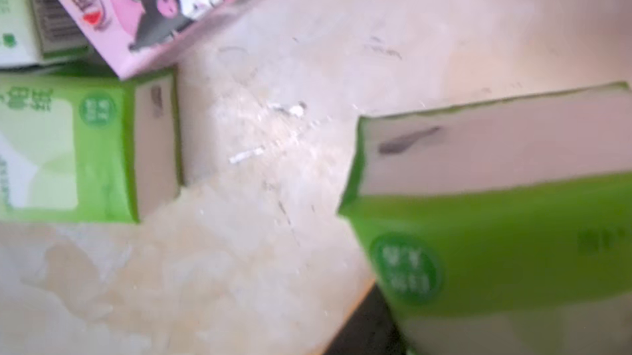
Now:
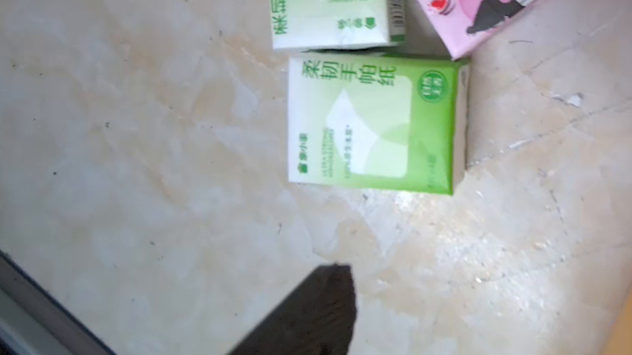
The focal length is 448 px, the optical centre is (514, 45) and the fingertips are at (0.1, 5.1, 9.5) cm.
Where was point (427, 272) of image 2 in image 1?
[154, 292]
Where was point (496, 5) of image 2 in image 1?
[159, 19]
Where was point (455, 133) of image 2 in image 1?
[137, 157]
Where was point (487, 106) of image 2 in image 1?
[201, 119]
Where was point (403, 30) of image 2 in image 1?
[76, 42]
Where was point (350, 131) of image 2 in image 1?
[4, 163]
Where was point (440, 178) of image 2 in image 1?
[121, 206]
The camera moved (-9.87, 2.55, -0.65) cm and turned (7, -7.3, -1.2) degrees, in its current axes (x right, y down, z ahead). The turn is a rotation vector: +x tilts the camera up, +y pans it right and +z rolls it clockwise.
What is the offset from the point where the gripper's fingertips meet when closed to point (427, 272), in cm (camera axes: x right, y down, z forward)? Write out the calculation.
Match in image 1: (154, 292)
Lens distortion: small
With the camera's turn undone = (154, 292) rotated by (-7, 7.3, 1.2) degrees = (212, 334)
Shift in x = 212 - 427 = -215 px
Pixels from centre = 212 - 514 = -302 px
Depth = (focal length * move right - pixels from centre * move ahead) / shift = (448 * (-9.87) - (-302) * (-0.65)) / (-215) = (-4421.76 - 196.3) / (-215) = -4618.06 / (-215) = 21.5 cm
Right of the camera: about -4.2 cm
Down from the camera: about 10.2 cm
Offset = (right, down, depth) - fingertips = (-4.2, 10.2, 21.5) - (0.1, 5.1, 9.5) = (-4.3, 5.1, 12.0) cm
Between the fingers? no
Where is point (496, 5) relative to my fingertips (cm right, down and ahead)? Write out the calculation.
Match in image 1: (159, 19)
Lens distortion: small
With the camera's turn undone = (159, 19) rotated by (-7, 7.3, 1.2) degrees = (244, 68)
Shift in x = 244 - 496 = -252 px
Pixels from centre = 244 - 514 = -270 px
Depth = (focal length * move right - pixels from centre * move ahead) / shift = (448 * (-9.87) - (-270) * (-0.65)) / (-252) = (-4421.76 - 175.5) / (-252) = -4597.26 / (-252) = 18.2 cm
Right of the camera = (x - centre x) * depth / focal length = (496 - 514) * 18.2 / 448 = -0.7 cm
Down from the camera = (y - centre y) * depth / focal length = (5 - 45) * 18.2 / 448 = -1.6 cm
Offset = (right, down, depth) - fingertips = (-0.7, -1.6, 18.2) - (0.1, 5.1, 9.5) = (-0.8, -6.7, 8.7) cm
Between the fingers? no
